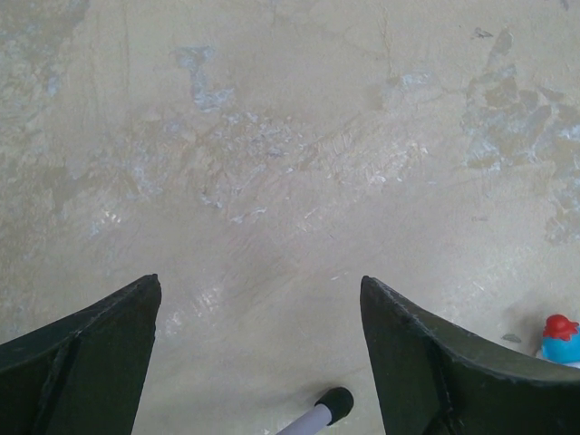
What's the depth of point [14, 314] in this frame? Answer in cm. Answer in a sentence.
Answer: Seen from the camera, point [14, 314] lies at a depth of 28.0 centimeters.
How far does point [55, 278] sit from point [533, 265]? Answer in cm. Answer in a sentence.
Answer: The direct distance between point [533, 265] and point [55, 278] works out to 35.7 centimeters.
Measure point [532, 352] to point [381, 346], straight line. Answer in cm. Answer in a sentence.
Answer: The vector from point [532, 352] to point [381, 346] has a length of 23.6 centimeters.
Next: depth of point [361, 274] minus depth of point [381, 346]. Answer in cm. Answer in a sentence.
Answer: Measured from the camera, point [361, 274] sits behind point [381, 346] by 17.3 centimeters.
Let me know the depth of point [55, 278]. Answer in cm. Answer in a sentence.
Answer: As far as I can tell, point [55, 278] is 28.3 centimeters from the camera.
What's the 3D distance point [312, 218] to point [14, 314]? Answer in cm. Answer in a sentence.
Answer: A straight line from point [312, 218] to point [14, 314] would be 23.1 centimeters long.
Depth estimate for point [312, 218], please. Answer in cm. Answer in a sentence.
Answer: Point [312, 218] appears at a camera distance of 29.3 centimeters.
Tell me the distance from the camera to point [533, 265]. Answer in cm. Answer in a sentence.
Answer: As far as I can tell, point [533, 265] is 29.5 centimeters from the camera.
